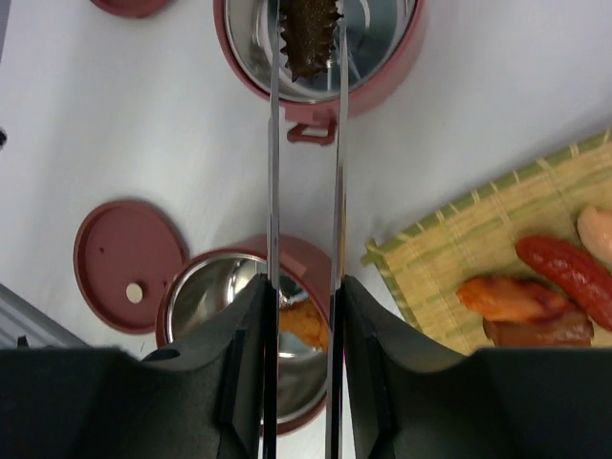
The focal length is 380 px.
Give an estimate of the distance between the surface at (411, 330) and the surface at (83, 436). -> About 2.8 inches.
Depth estimate for the surface at (83, 436), please. -> About 1.2 inches.
So how far away from us is the surface at (578, 116) in this picture? -> About 10.4 inches.
How long would a straight line from the surface at (303, 26) to the surface at (578, 116) be? -> About 8.1 inches.
distance camera the surface at (548, 89) -> About 10.5 inches.
Say the depth of the surface at (303, 26). -> About 7.8 inches.
